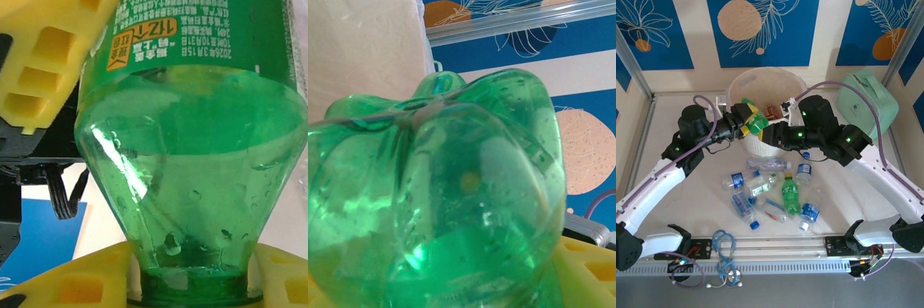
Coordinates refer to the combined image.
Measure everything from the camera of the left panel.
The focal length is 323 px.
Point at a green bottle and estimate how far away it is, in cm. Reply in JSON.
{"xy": [192, 137], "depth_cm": 6.7}
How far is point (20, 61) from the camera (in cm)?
7.6
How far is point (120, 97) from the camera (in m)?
0.068
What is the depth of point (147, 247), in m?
0.075
